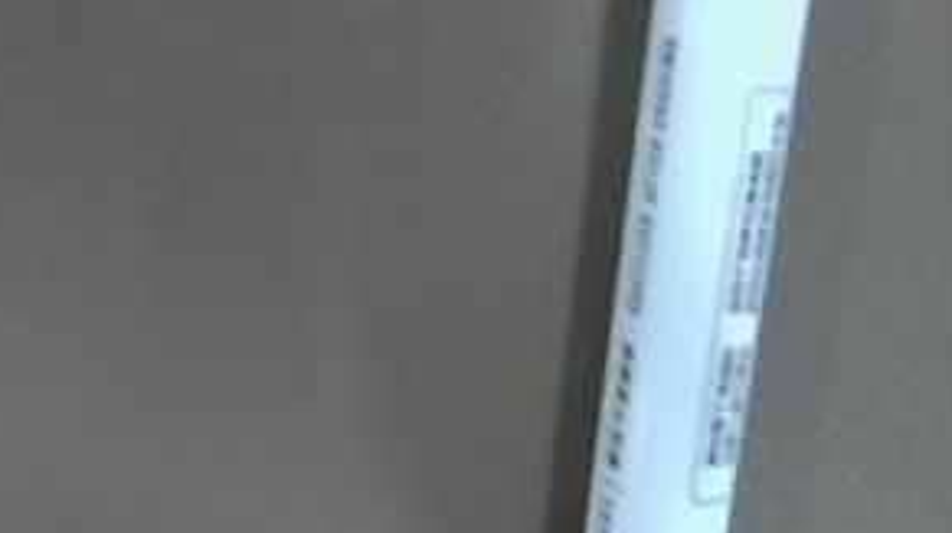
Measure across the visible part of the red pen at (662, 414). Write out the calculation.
Physical size ≈ 1.6 cm
Edges: (599, 406), (745, 426)
Size in the image = √((745 - 599)² + (426 - 406)²) = 147 px
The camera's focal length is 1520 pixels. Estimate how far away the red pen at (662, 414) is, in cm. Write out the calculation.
Depth = focal length × physical size / size in the image = 1520 × 1.6 / 147 = 16.5 cm
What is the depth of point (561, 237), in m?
0.172
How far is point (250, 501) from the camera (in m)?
0.180
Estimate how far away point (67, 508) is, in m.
0.180
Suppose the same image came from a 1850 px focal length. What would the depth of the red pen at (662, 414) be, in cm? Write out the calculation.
Depth = focal length × physical size / size in the image = 1850 × 1.6 / 147 = 20.1 cm
